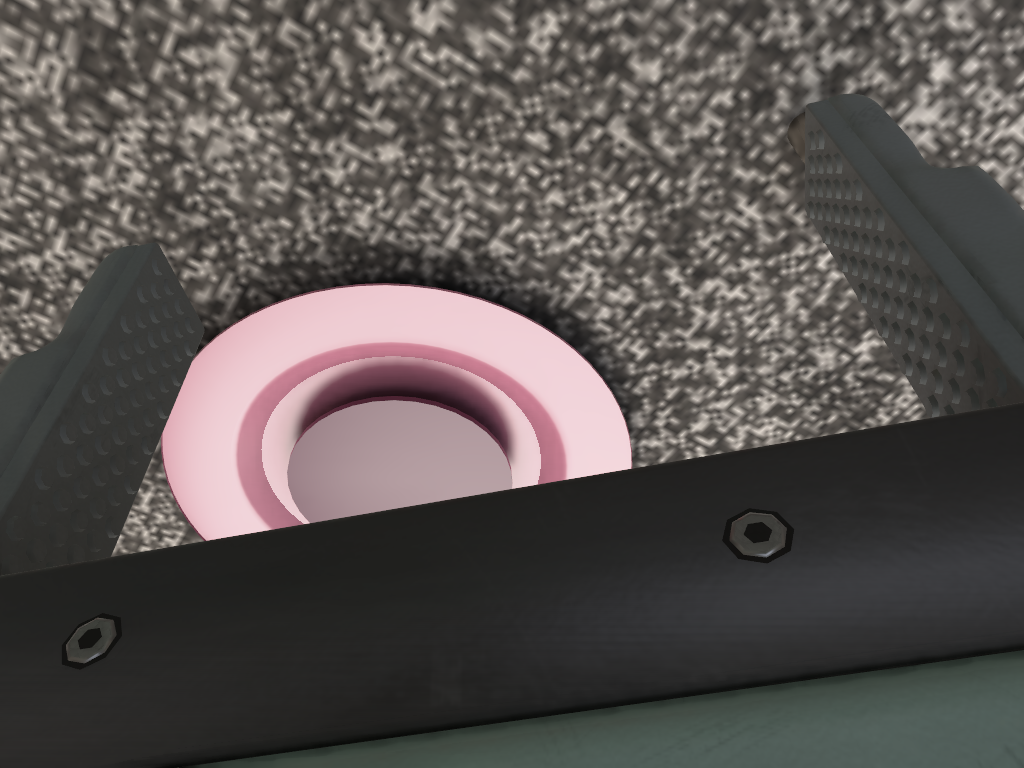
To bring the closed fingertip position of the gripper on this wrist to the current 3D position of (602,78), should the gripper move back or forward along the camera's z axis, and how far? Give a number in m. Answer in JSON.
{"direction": "forward", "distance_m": 0.264}

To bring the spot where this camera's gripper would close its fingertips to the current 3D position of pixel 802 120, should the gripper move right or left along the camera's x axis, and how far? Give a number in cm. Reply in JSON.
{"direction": "right", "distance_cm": 14.9}

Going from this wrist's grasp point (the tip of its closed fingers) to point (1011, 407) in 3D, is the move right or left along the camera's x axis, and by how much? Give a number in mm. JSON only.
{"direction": "right", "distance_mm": 43}

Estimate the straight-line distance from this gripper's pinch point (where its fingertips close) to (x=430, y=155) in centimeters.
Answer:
30.2

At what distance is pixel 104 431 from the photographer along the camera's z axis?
124 millimetres

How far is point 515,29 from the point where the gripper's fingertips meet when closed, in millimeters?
284

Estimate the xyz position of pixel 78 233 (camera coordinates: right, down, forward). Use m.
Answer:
(-0.232, -0.081, 0.459)

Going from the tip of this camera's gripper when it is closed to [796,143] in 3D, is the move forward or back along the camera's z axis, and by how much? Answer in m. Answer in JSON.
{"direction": "forward", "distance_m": 0.270}

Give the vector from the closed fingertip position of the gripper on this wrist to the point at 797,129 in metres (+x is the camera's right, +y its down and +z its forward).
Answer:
(0.146, -0.097, 0.272)

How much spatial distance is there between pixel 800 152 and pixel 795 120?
0.02 m

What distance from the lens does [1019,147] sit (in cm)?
44.2

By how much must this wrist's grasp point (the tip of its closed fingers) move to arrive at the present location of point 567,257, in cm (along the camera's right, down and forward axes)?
(3.6, -4.2, 32.6)

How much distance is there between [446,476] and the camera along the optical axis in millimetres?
547

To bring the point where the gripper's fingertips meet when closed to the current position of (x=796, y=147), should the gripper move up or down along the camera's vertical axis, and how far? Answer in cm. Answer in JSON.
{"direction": "up", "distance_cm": 8.8}

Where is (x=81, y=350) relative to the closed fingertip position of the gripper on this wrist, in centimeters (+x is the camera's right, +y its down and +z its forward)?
(-5.8, 2.3, -2.4)

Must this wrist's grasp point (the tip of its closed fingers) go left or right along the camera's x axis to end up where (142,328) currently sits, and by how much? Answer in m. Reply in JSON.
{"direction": "left", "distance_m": 0.055}

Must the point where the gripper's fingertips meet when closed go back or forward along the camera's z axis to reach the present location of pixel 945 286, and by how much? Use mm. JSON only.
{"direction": "back", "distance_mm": 54}

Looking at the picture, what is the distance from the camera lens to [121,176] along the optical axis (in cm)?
43.9
